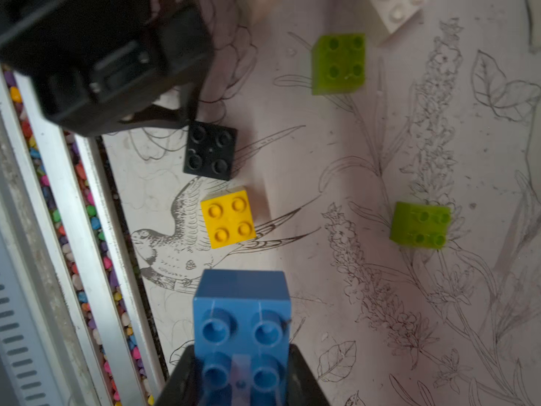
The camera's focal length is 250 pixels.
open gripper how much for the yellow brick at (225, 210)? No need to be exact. 3 centimeters.
